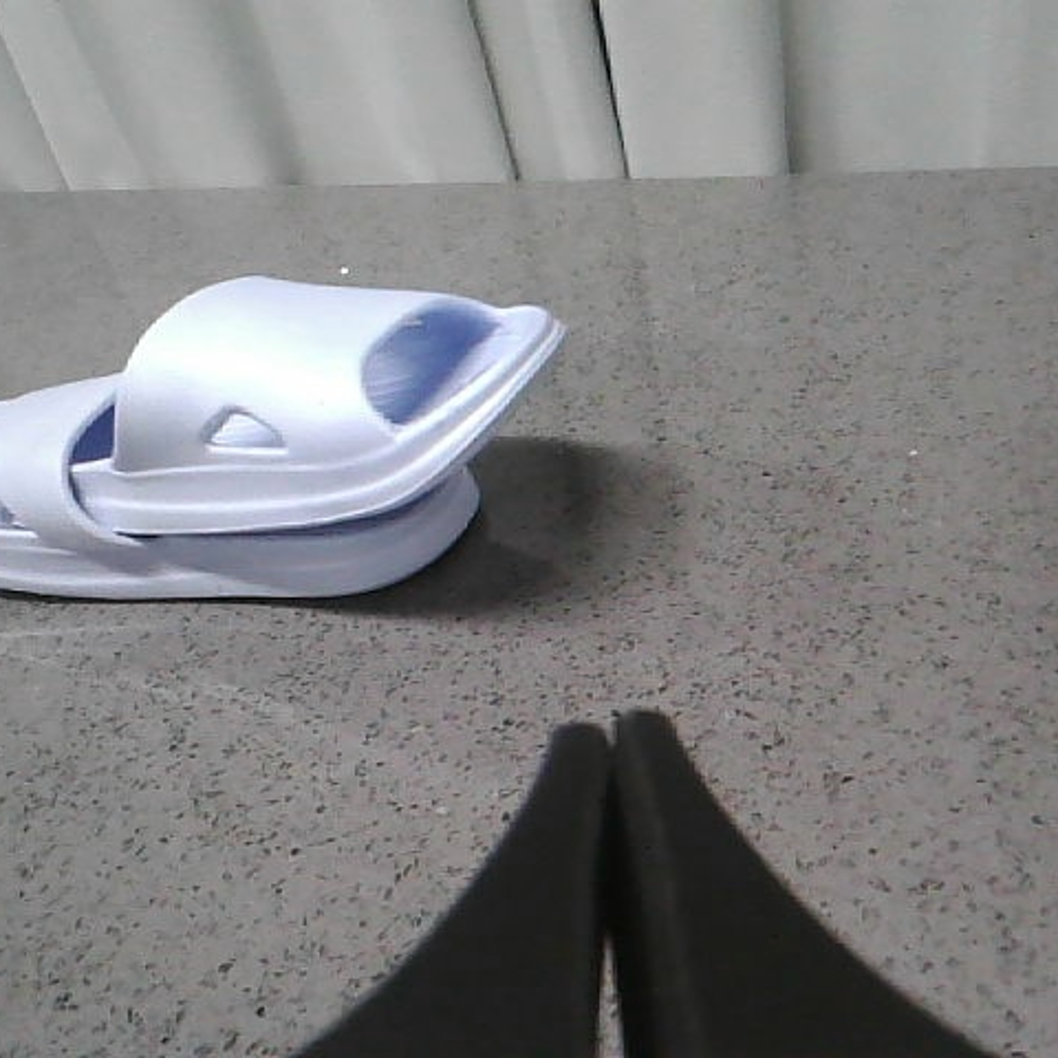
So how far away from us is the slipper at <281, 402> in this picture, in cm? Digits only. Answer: 32
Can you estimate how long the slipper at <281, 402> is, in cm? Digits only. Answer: 12
